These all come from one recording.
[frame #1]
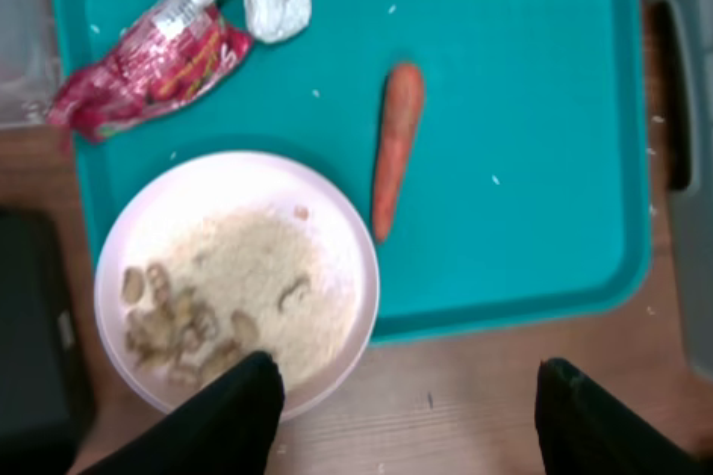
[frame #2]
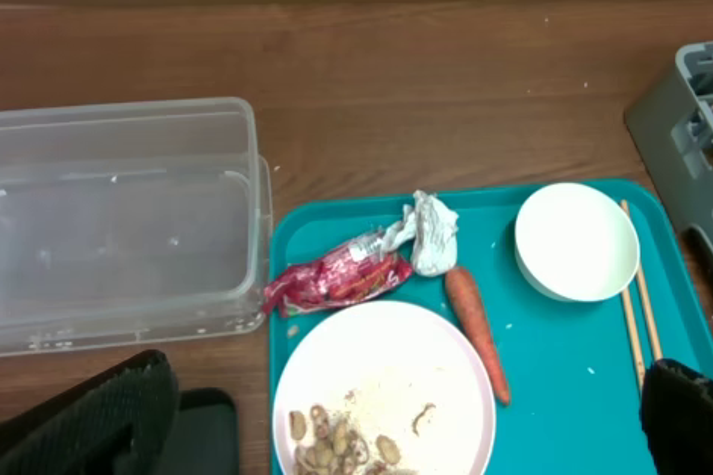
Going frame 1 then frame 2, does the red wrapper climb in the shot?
no

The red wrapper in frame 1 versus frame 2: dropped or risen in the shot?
risen

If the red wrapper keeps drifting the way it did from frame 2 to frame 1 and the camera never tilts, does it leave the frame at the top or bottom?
top

